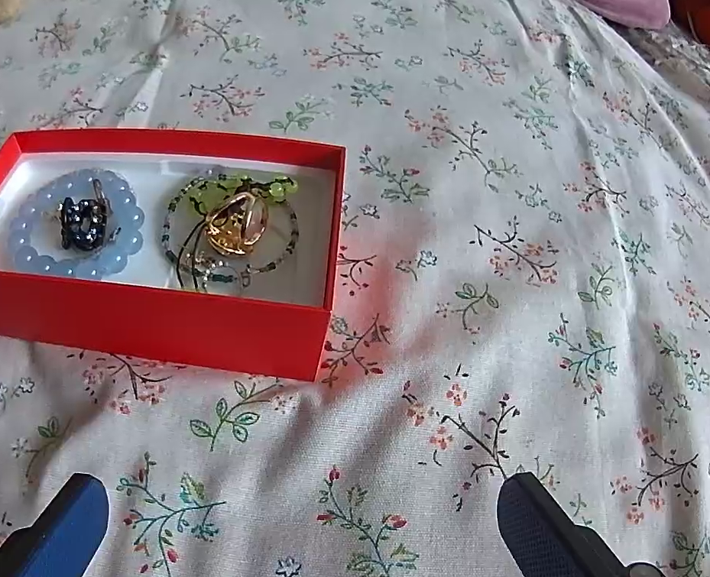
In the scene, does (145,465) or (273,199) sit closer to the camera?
(145,465)

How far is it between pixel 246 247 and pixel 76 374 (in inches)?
3.89

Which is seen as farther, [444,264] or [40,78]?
[40,78]

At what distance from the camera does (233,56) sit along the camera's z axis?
32.9 centimetres

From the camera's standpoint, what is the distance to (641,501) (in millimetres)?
191

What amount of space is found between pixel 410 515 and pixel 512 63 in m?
0.368

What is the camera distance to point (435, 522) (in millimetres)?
179

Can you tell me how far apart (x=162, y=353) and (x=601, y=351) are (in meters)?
0.226

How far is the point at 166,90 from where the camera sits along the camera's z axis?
0.993 feet

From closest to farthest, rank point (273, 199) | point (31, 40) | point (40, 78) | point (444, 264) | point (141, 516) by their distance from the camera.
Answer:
point (141, 516), point (273, 199), point (444, 264), point (40, 78), point (31, 40)

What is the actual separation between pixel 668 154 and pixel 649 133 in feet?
0.084

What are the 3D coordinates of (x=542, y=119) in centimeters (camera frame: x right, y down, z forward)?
(14.9, -13.6, 33.7)

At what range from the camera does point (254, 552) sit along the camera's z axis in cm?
16.2

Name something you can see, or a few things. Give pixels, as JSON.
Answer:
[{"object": "green beaded bracelet", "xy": [237, 190]}]

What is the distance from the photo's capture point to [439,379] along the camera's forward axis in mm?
210

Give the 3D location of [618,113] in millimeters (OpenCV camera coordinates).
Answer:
(239, -163, 356)

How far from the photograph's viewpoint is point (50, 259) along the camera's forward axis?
174mm

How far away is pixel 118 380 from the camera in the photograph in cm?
18.8
